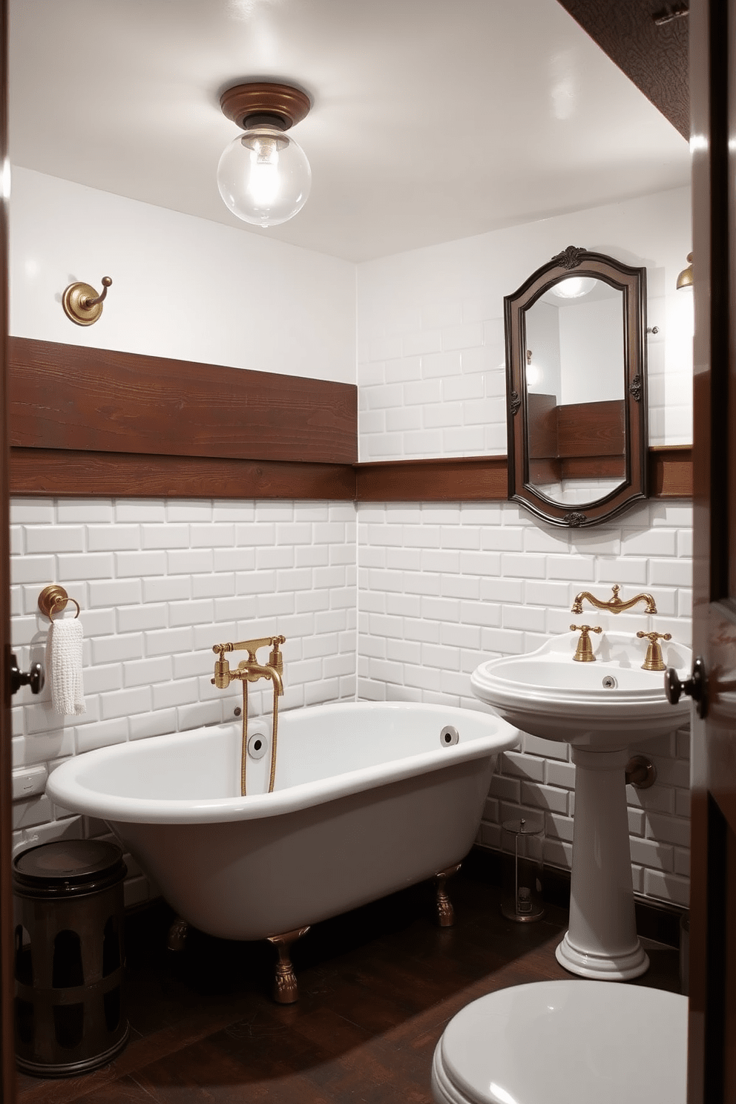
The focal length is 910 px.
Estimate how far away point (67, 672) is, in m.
2.84
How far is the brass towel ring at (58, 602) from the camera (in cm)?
294.9
